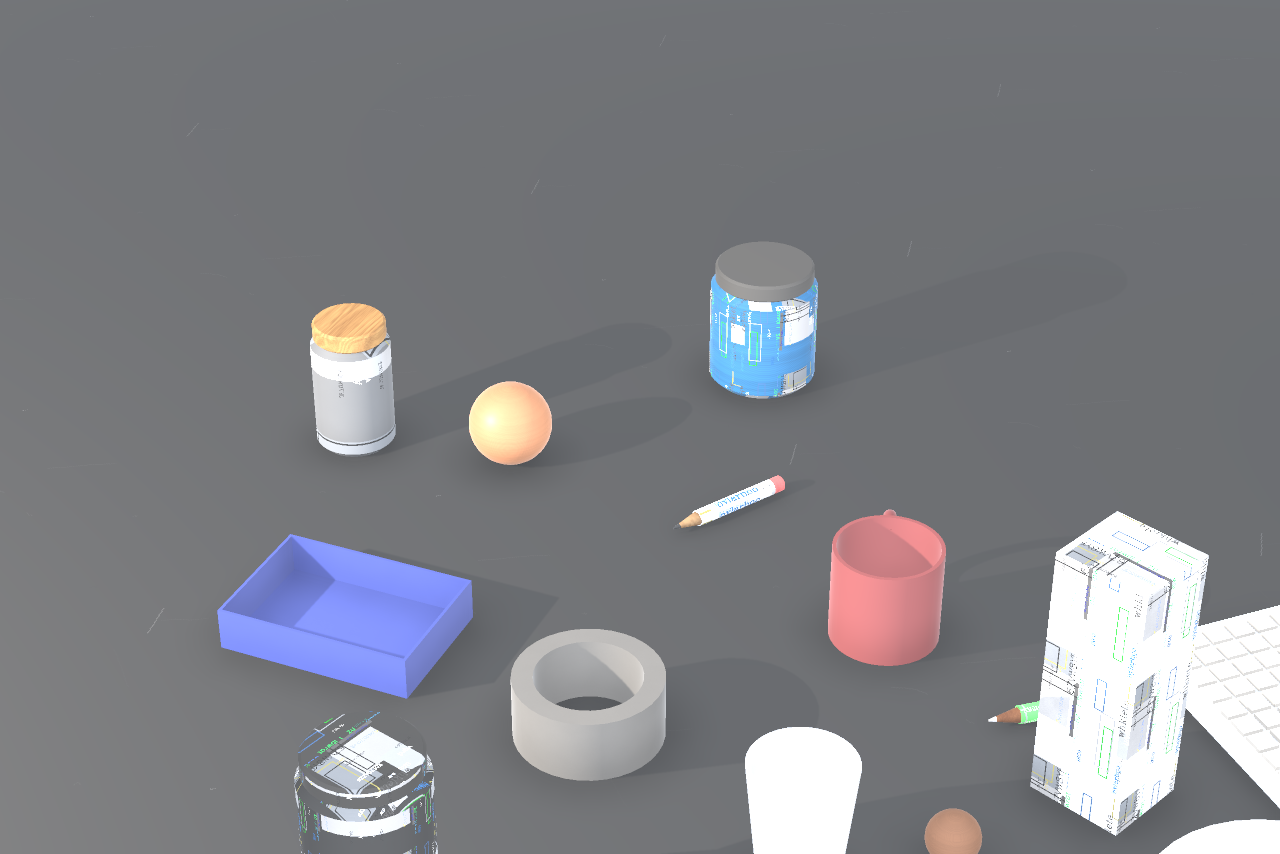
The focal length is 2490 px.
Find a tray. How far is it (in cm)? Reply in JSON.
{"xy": [346, 615], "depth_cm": 182.2}
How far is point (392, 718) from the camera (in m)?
1.50
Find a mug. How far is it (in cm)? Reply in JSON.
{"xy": [884, 604], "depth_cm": 174.9}
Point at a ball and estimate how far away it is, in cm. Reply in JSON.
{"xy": [953, 833], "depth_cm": 157.9}
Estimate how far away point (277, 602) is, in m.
1.84
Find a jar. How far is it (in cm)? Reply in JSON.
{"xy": [365, 787], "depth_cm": 144.4}
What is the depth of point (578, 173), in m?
2.44
